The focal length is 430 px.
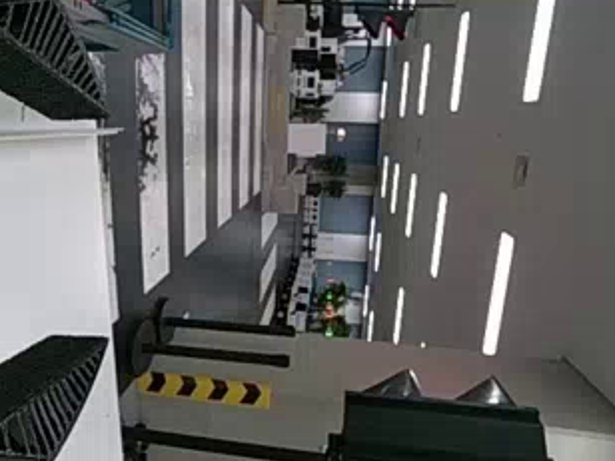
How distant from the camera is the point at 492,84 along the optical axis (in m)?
4.787

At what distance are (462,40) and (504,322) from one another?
148.98 inches

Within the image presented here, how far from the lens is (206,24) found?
3318mm

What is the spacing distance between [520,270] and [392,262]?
642.4 centimetres

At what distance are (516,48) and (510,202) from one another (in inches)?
57.59

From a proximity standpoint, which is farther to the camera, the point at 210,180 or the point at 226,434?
the point at 210,180

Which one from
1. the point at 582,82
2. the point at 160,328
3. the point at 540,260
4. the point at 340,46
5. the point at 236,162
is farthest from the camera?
the point at 340,46

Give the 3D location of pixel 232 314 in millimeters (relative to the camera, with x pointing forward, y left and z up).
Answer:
(5009, 886, -981)

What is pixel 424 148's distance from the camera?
25.668 feet

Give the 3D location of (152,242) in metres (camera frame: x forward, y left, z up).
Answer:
(2.567, 0.950, -0.073)

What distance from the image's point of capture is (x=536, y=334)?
3.490 meters

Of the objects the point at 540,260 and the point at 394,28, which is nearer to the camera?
the point at 540,260

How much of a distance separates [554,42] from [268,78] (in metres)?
3.956

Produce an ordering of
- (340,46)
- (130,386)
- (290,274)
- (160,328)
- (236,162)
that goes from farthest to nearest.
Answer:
(290,274), (340,46), (236,162), (160,328), (130,386)

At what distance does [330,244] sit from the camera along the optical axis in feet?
44.846

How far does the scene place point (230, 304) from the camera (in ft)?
16.021

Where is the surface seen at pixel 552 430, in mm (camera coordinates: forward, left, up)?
(2345, -1238, -1022)

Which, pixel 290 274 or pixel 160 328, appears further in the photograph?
pixel 290 274

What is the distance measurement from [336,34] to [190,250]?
7462 mm

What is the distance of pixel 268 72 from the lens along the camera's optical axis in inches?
253.45

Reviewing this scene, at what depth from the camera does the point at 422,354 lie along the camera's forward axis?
3.038 meters

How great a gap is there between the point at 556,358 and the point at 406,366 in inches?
43.83

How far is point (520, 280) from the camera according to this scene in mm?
3831
